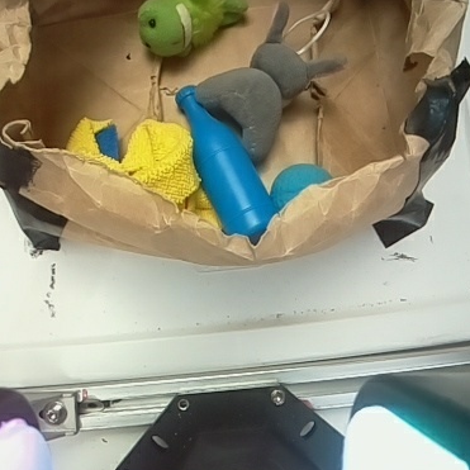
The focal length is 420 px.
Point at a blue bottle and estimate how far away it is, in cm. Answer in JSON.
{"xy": [221, 167], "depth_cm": 24.9}
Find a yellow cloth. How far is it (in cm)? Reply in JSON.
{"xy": [151, 157], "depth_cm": 24.3}
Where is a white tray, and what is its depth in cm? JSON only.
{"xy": [213, 317], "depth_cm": 27.0}
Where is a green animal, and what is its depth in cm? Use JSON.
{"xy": [183, 18], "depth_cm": 25.2}
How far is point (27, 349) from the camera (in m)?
0.275
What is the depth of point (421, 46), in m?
0.194
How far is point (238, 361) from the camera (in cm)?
26.8
